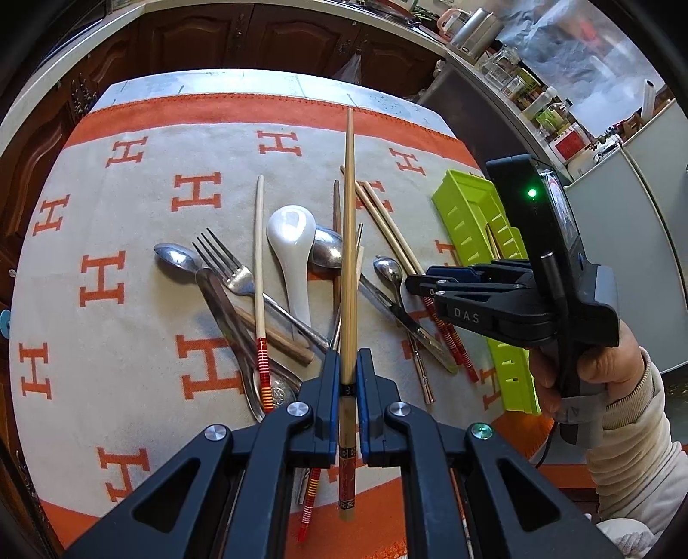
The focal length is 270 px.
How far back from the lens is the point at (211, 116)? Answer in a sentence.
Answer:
The range from the camera to the point at (211, 116) is 0.235 meters.
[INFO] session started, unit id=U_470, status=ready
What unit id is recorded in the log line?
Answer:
U_470
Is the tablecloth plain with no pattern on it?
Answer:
No, it has a repeated orange H-shaped pattern.
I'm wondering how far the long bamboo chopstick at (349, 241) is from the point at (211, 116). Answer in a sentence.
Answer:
The distance of the point at (211, 116) from the long bamboo chopstick at (349, 241) is about 0.262 meters.
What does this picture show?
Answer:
A black gripper holds a chopstick over a table scattered with chopsticks, spoons and a fork, while a person's hand holds another black device beside a green basket.
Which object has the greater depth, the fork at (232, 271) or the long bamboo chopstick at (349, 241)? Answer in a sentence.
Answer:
Between the fork at (232, 271) and the long bamboo chopstick at (349, 241), the greater distance from the camera belongs to the fork.
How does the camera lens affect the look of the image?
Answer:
Wide-angle fisheye distortion with dark corners
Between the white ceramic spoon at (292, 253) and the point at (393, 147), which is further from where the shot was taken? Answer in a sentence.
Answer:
Of the point at (393, 147) and the white ceramic spoon at (292, 253), the more remote from the camera is the point at (393, 147).
